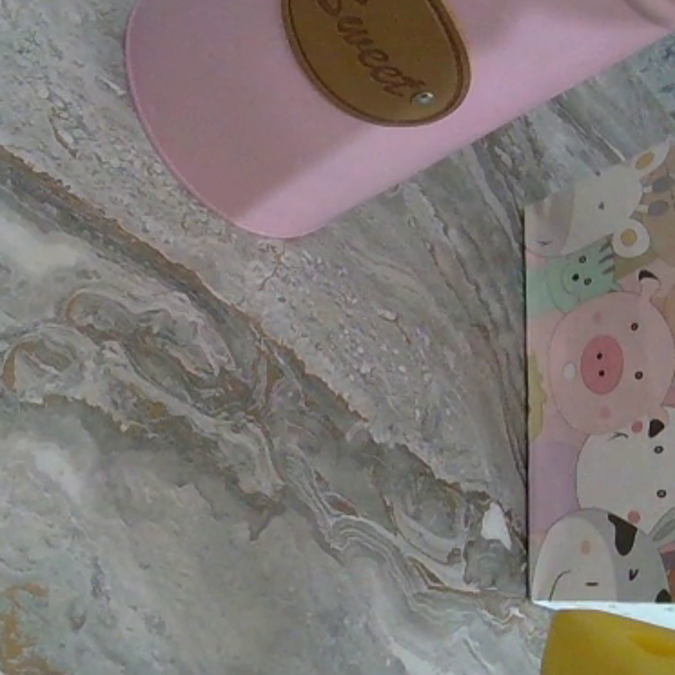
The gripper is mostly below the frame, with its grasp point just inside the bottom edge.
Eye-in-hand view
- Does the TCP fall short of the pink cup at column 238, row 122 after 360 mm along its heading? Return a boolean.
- false
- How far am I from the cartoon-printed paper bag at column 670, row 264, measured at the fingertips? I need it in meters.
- 0.303 m
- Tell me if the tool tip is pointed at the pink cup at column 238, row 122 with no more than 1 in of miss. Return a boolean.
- false
